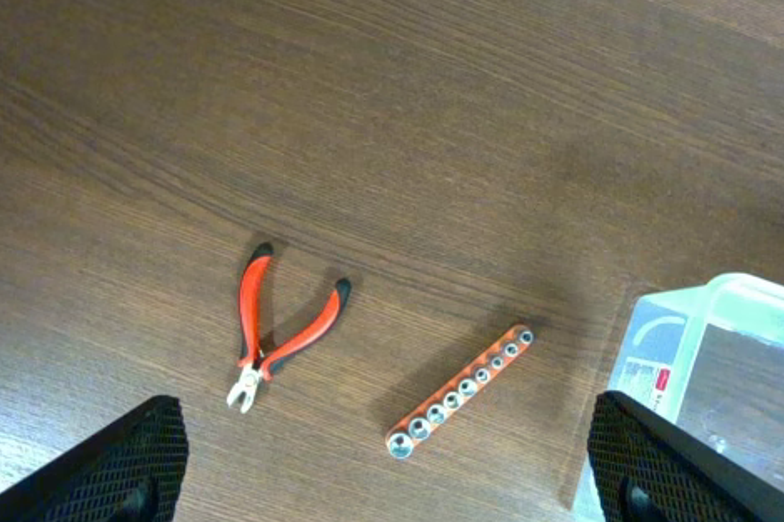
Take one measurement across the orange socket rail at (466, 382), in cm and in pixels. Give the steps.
Physical size ≈ 12.4 cm
Endpoints: (388, 451), (529, 328)
Apparent size = √((529 − 388)² + (451 − 328)²) = 187 px
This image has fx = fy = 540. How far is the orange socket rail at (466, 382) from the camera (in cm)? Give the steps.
Depth = focal length × physical size / apparent size = 540 × 12.4 / 187 = 35.8 cm
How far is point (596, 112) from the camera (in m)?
0.398
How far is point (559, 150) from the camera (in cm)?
39.3
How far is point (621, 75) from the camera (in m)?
0.403
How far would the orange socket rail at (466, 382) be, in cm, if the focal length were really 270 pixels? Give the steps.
Depth = focal length × physical size / apparent size = 270 × 12.4 / 187 = 17.9 cm
